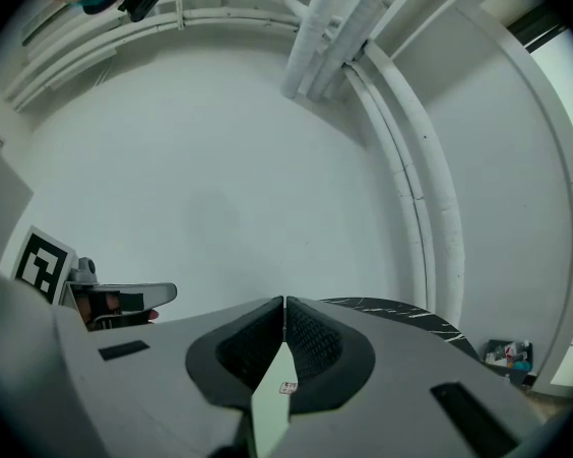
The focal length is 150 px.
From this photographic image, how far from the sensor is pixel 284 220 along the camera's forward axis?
74.3 centimetres

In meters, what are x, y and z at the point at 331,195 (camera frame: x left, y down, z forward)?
(-0.254, -0.188, 0.828)

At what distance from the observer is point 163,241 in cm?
57.8

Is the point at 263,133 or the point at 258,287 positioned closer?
the point at 258,287

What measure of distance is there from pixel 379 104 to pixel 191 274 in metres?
1.204

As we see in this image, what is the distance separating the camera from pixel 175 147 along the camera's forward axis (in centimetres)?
61.5

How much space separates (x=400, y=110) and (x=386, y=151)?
0.258 m

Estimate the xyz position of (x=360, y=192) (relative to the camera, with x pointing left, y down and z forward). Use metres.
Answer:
(-0.461, -0.228, 0.890)

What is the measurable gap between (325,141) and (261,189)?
0.523 m

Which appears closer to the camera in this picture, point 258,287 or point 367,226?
point 258,287

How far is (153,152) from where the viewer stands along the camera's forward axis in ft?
1.904

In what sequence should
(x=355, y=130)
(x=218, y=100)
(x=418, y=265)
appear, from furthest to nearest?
(x=355, y=130) → (x=218, y=100) → (x=418, y=265)

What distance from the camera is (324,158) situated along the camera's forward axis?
84.2cm

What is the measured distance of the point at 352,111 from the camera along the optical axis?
3.080 ft

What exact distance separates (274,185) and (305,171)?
19.5cm

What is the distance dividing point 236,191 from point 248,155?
201mm

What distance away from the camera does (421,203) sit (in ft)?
1.741

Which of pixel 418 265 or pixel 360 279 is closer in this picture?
pixel 418 265

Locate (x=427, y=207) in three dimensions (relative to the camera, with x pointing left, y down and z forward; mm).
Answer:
(-607, -89, 520)

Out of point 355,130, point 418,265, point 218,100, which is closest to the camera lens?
point 418,265

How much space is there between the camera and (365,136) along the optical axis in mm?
920

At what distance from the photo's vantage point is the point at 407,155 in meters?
0.534

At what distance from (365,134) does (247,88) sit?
33.55 inches
